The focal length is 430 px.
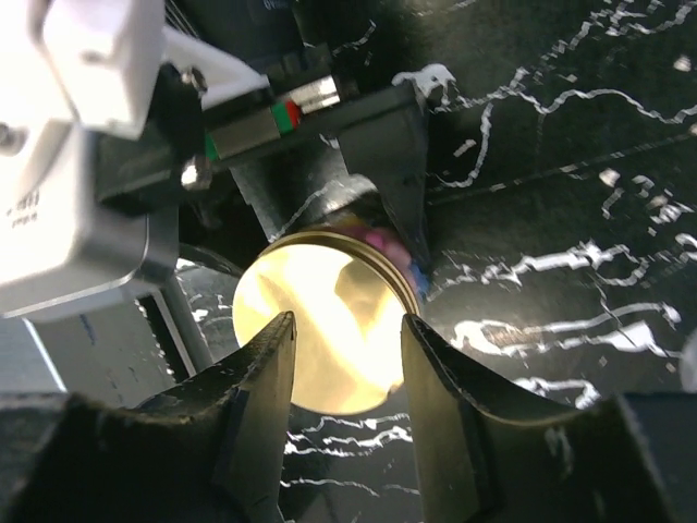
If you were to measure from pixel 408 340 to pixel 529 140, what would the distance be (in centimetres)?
12.2

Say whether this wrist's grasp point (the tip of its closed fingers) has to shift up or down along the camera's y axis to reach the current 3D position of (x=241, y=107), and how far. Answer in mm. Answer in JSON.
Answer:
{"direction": "up", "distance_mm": 62}

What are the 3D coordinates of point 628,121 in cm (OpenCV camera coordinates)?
(11.8, -6.2, 18.1)

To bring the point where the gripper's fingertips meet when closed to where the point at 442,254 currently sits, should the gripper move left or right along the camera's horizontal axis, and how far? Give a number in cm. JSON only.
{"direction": "right", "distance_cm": 4.9}

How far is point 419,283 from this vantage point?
207mm

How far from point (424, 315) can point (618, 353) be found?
0.10m

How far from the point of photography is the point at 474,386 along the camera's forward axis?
84 mm

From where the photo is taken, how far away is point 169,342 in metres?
0.32

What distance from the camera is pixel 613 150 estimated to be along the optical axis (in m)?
0.19

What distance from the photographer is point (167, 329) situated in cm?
31.4

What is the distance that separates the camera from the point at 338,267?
172 millimetres

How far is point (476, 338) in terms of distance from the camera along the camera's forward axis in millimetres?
233

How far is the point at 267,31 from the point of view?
135mm

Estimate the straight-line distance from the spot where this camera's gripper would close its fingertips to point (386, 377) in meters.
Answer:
0.04

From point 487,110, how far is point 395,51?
2.03 inches

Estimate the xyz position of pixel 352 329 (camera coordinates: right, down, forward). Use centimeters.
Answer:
(0.0, 2.6, 17.8)

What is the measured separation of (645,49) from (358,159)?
0.466 feet

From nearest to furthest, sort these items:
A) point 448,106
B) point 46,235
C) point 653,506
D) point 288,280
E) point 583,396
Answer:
1. point 653,506
2. point 46,235
3. point 288,280
4. point 448,106
5. point 583,396

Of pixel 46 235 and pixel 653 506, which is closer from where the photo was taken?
pixel 653 506

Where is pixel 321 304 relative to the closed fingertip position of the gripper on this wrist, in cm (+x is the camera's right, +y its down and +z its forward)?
(-1.1, -0.3, 2.9)

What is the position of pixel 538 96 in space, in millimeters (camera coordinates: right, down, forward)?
(83, -76, 188)

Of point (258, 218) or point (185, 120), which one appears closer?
point (185, 120)

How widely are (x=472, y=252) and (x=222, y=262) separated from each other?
0.12m

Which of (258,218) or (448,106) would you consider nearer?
(448,106)

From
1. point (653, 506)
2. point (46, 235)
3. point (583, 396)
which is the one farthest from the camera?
point (583, 396)

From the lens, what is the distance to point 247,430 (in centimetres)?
8.4

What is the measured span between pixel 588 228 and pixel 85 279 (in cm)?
20.2
